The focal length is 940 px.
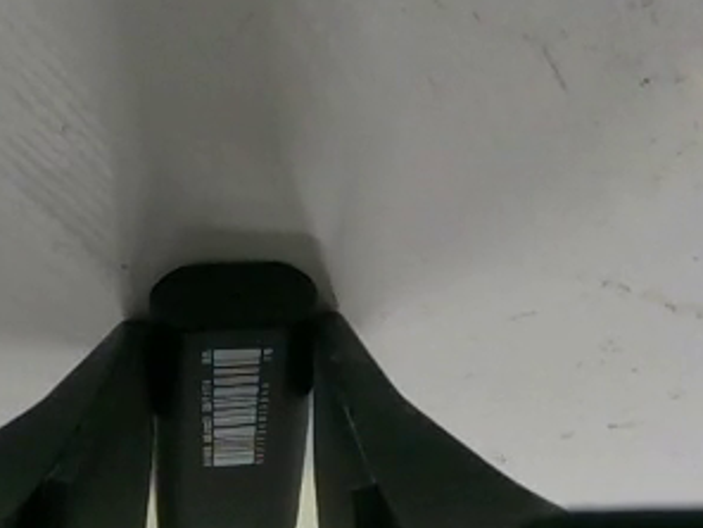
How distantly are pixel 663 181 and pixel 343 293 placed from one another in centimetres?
4.8

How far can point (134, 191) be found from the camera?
0.398 ft

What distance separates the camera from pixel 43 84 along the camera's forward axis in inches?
4.15

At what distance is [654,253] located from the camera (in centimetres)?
14.1

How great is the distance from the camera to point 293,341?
5.30 inches

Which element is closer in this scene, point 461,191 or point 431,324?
point 461,191

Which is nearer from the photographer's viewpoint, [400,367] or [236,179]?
[236,179]

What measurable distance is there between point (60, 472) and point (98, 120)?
4.5cm

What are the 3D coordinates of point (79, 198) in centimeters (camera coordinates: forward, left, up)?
(12.2, 3.6, 0.9)

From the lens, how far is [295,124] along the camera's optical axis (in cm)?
11.4

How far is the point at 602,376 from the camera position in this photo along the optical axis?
0.169m

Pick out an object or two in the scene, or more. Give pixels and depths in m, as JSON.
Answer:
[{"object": "yellow-capped marker", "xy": [222, 434], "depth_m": 0.148}]

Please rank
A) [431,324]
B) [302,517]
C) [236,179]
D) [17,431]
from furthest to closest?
[302,517], [431,324], [236,179], [17,431]

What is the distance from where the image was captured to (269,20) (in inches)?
3.97

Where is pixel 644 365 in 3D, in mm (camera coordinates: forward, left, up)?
(166, -50, -17)

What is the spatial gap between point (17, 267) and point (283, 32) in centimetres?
5.7

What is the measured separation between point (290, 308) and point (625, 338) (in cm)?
6.0

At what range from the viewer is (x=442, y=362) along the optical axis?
0.162 metres
